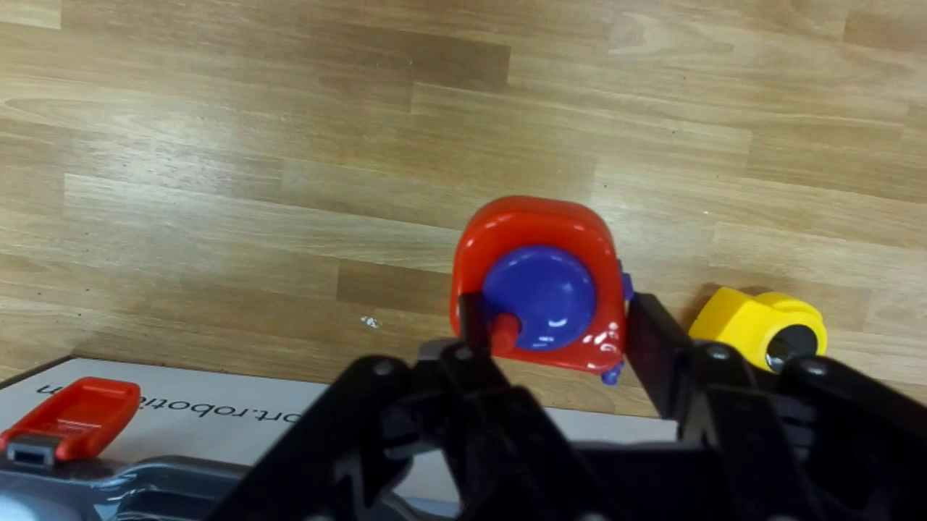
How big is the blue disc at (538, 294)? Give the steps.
Actual size ≈ 3.4 cm
Edges: (500, 259), (582, 334)
Size in pixels = √((582 - 500)² + (334 - 259)²) = 111 px
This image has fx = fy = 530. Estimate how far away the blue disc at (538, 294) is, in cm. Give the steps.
Depth = focal length × actual size / size in pixels = 530 × 3.4 / 111 = 16.2 cm
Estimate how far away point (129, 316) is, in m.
0.328
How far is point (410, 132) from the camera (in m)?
0.307
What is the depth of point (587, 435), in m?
0.299
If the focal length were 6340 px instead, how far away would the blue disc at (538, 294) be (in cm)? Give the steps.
Depth = focal length × actual size / size in pixels = 6340 × 3.4 / 111 = 194.2 cm
